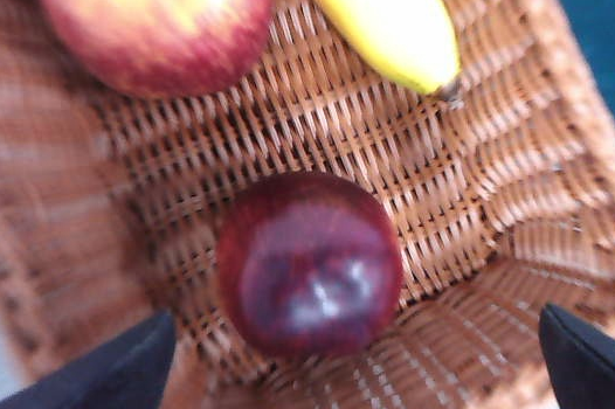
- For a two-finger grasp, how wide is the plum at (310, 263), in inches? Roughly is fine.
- about 2 inches
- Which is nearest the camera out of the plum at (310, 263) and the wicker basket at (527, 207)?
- the plum
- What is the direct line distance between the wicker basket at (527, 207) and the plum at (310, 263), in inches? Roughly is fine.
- about 4 inches
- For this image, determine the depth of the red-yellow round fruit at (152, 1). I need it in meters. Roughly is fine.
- about 0.15 meters
